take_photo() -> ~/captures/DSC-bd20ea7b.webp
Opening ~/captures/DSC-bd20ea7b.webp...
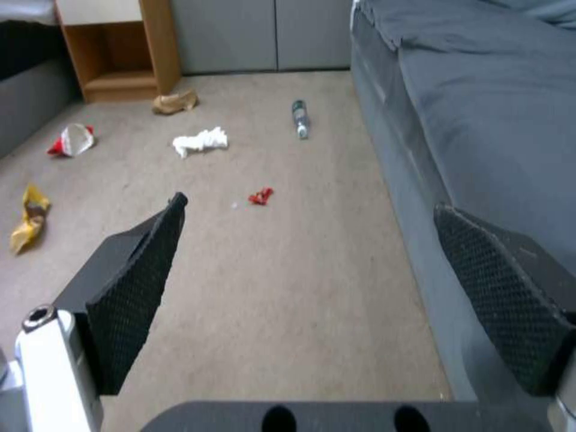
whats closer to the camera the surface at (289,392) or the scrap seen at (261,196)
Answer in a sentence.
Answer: The surface at (289,392) is closer.
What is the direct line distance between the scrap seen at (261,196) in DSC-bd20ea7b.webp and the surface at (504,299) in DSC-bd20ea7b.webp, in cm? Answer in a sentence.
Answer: The distance is about 76.7 cm.
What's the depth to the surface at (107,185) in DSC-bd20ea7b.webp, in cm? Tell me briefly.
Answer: Approximately 92.1 cm.
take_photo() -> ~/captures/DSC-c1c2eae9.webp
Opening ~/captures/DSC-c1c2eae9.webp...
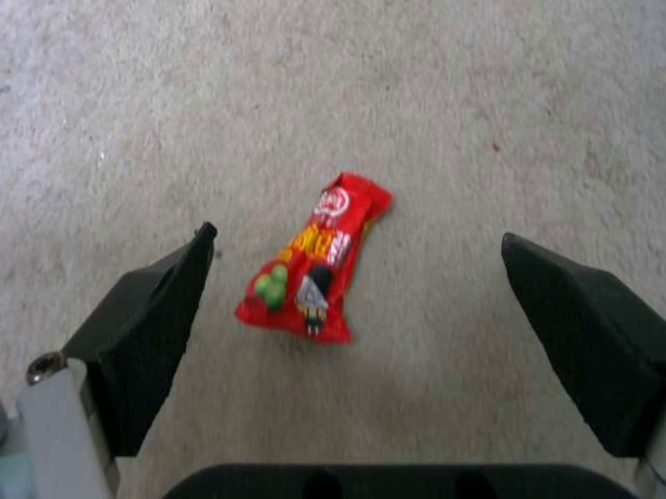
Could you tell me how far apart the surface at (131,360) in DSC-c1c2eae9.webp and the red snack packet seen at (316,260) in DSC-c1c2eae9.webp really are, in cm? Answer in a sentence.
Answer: It's about 8.7 cm.
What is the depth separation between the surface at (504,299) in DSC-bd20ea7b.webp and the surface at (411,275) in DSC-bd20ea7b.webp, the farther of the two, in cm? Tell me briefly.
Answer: Around 53.5 cm deeper.
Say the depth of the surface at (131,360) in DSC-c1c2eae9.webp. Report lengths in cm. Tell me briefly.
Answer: 7.7 cm, roughly.
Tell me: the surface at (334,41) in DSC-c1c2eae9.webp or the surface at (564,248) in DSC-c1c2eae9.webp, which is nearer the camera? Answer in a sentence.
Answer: The surface at (564,248) in DSC-c1c2eae9.webp is closer to the camera.
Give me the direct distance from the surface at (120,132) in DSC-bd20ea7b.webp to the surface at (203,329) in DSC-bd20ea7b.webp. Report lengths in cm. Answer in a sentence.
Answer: It's about 91.9 cm.
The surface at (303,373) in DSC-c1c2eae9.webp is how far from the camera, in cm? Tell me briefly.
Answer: Roughly 15.4 cm.
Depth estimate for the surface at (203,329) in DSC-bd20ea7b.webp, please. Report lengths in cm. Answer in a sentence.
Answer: Its depth is about 55.2 cm.
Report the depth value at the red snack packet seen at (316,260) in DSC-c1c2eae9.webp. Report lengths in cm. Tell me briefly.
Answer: Close to 15.3 cm.
